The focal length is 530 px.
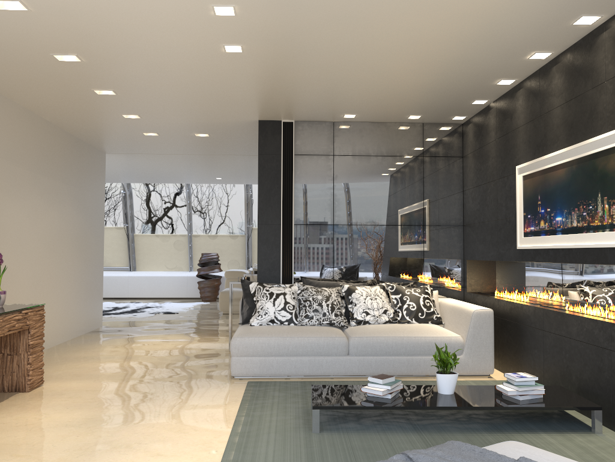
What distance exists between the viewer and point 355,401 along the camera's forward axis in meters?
3.75

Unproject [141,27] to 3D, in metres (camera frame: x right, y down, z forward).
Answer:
(-1.23, -1.51, 3.96)

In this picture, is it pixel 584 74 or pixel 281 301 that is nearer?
pixel 584 74

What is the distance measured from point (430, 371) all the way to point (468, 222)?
6.99 ft

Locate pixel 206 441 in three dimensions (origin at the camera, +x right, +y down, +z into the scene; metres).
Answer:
(-0.66, 1.38, 3.48)

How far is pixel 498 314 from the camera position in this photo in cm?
566

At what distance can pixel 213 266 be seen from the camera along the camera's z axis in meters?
13.4

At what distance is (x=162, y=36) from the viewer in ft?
13.5

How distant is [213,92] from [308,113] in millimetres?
1292

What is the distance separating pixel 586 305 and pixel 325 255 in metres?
3.13

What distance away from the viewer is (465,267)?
6.69 meters

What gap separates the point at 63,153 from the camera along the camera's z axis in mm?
7251

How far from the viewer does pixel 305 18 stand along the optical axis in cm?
380

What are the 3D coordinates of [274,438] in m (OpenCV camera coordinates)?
(-0.22, 1.37, 3.52)

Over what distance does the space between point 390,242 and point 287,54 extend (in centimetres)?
302

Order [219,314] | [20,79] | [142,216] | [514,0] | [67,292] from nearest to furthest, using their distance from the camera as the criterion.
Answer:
[514,0], [20,79], [67,292], [219,314], [142,216]

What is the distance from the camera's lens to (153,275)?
14.0 metres

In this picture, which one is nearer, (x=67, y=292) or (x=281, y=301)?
(x=281, y=301)

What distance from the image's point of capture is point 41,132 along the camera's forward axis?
6.60 meters

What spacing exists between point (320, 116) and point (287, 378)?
3137mm

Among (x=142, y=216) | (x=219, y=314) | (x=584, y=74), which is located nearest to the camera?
(x=584, y=74)

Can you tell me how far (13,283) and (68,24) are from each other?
328cm

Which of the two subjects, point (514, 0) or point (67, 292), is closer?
point (514, 0)
